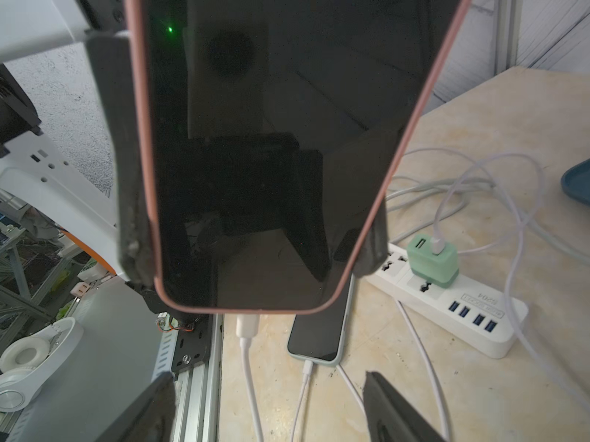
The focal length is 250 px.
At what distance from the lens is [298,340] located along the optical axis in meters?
0.32

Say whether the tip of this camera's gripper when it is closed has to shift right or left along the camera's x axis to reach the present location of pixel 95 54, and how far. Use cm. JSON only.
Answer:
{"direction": "left", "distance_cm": 3.9}

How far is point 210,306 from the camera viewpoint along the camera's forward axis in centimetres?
8.4

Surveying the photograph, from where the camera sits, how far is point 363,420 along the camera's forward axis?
0.814 feet

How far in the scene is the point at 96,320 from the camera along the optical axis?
573mm

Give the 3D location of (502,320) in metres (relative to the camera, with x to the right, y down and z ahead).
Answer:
(0.186, 0.084, 0.239)

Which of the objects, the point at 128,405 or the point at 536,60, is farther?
the point at 536,60

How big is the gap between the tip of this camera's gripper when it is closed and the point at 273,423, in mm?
246

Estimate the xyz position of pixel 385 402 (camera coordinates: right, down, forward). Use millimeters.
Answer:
(27, 52, 76)

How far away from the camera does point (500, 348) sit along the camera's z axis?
236 mm

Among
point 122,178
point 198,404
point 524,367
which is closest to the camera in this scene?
point 122,178

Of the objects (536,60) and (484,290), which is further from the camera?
(536,60)

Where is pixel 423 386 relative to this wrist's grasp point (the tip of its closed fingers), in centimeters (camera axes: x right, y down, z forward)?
(13.4, 9.7, 15.8)

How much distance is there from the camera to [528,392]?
0.731ft

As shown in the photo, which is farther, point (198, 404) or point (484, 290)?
point (198, 404)

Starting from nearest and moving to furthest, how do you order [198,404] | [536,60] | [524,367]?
[524,367], [198,404], [536,60]

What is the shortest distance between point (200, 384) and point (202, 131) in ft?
1.27

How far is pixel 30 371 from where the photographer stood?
450mm

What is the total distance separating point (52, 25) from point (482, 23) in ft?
2.34

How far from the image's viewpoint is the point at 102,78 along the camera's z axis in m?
0.06

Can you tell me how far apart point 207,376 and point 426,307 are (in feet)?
1.01

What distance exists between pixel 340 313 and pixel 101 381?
473mm

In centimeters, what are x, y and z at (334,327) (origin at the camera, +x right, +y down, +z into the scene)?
(4.8, 12.6, 31.3)

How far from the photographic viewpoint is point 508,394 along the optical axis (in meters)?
0.23

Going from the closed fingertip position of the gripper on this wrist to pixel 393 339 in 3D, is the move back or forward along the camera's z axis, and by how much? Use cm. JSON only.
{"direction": "forward", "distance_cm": 19.7}

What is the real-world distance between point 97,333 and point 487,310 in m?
0.73

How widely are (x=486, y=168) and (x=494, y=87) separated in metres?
0.24
